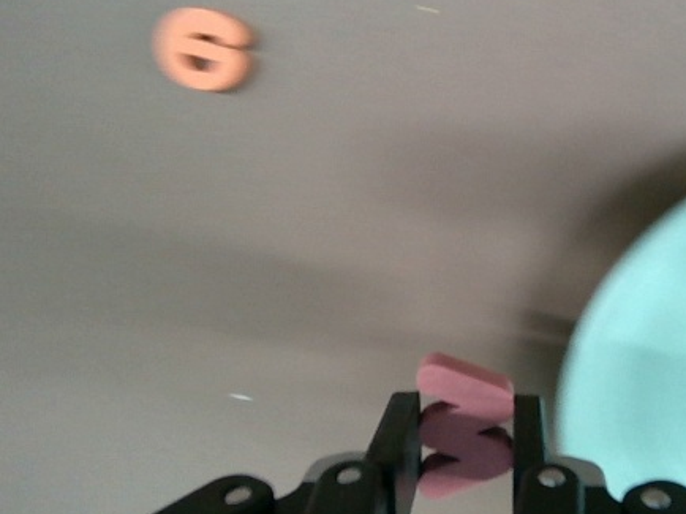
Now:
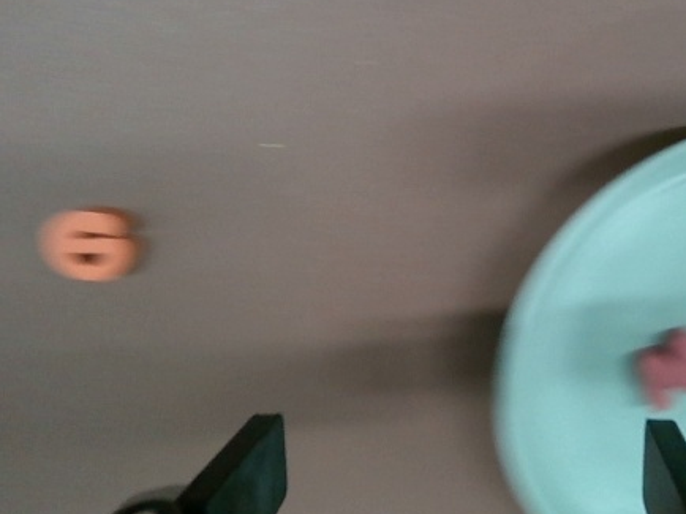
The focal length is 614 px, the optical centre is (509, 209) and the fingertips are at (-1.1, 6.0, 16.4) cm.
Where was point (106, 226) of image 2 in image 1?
[231, 35]
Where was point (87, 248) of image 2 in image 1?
[203, 52]
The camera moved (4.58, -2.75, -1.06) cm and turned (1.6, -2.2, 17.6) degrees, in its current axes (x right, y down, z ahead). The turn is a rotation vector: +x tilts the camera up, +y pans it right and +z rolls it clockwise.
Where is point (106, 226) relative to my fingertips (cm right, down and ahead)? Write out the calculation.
Match in image 1: (231, 35)
Lens distortion: small
Corrected for the turn = (231, 35) rotated by (-1.6, 2.2, -17.6) degrees = (224, 142)
Shift in x = 224 - 106 = 118 px
Pixels from centre = 224 - 509 = -285 px
Depth = (focal length · move right - pixels from centre · move ahead) / shift = (614 · 4.58 - (-285) · (-1.06)) / 118 = (2812.12 - 302.1) / 118 = 2510.02 / 118 = 21.3 cm
Right of the camera ≈ -14.2 cm
Down from the camera ≈ 0.6 cm
From the fingertips = (right, down, depth) - fingertips = (-14.2, 0.6, 21.3) - (-1.1, 6.0, 16.4) = (-13.1, -5.4, 4.9) cm
If I closed now, would that point be between the fingertips? no
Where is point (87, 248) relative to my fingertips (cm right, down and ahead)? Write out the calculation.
Match in image 1: (203, 52)
Lens distortion: small
Corrected for the turn = (203, 52) rotated by (-1.6, 2.2, -17.6) degrees = (203, 166)
Shift in x = 203 - 87 = 116 px
Pixels from centre = 203 - 509 = -306 px
Depth = (focal length · move right - pixels from centre · move ahead) / shift = (614 · 4.58 - (-306) · (-1.06)) / 116 = (2812.12 - 324.36) / 116 = 2487.76 / 116 = 21.4 cm
Right of the camera ≈ -14.9 cm
Down from the camera ≈ 1.4 cm
From the fingertips = (right, down, depth) - fingertips = (-14.9, 1.4, 21.4) - (-1.1, 6.0, 16.4) = (-13.8, -4.6, 5.0) cm
If I closed now, would that point be between the fingertips? no
